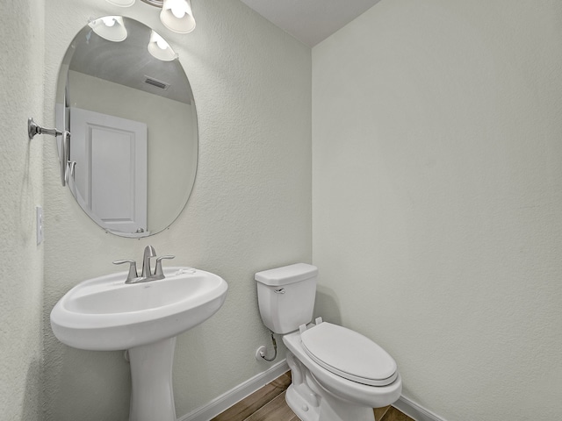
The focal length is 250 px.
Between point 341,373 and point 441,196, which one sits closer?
point 341,373

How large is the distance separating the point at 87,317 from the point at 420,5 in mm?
1953

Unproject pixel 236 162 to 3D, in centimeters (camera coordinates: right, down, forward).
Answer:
(-25, -27, 142)

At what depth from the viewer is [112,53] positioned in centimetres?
108

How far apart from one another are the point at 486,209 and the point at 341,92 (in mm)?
1083

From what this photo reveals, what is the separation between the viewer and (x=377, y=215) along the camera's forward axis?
147 cm

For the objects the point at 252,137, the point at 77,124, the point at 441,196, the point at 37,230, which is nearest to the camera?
the point at 37,230

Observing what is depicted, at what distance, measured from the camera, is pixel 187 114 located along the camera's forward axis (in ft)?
4.14

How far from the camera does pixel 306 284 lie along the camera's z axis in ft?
4.94

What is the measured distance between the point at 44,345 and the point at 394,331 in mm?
1579

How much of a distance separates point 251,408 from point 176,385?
0.46 meters

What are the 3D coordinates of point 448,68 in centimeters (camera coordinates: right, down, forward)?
(81, -69, 121)

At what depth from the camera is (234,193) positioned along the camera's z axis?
1409 millimetres

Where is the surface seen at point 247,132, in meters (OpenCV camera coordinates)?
(-0.20, -0.46, 1.47)

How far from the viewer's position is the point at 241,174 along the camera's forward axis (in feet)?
4.74

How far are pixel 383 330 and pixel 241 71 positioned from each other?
1.72 metres

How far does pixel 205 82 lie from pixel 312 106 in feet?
2.77

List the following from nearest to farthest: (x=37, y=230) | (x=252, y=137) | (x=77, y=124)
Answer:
(x=37, y=230)
(x=77, y=124)
(x=252, y=137)

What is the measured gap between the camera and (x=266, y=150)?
156cm

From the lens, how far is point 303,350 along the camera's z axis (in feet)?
4.10

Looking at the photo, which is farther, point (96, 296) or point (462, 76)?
point (462, 76)

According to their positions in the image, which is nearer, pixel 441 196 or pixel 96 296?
pixel 96 296

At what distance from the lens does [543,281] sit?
97 centimetres
